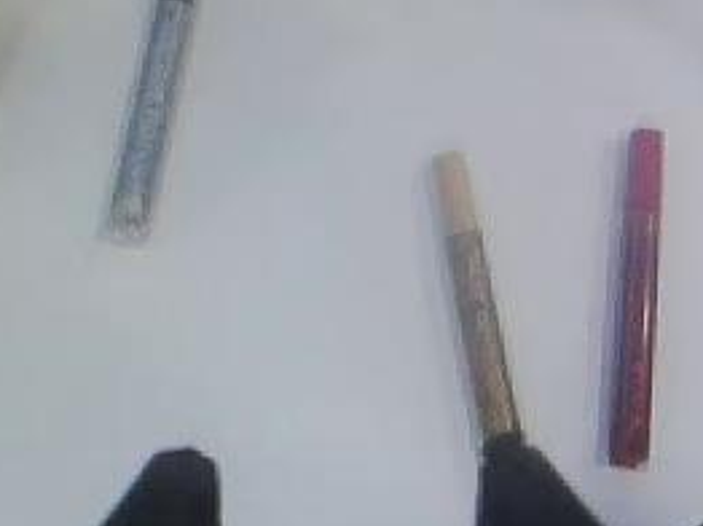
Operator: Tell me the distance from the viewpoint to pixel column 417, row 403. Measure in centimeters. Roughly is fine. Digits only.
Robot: 48
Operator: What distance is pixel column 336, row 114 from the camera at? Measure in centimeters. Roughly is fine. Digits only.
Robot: 50
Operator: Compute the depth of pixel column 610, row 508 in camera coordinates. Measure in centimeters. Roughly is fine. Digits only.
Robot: 48
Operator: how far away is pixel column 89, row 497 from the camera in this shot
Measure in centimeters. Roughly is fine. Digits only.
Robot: 45
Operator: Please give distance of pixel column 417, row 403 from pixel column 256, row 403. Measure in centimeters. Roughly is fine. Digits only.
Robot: 6
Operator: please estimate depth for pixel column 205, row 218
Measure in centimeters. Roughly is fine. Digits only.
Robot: 48
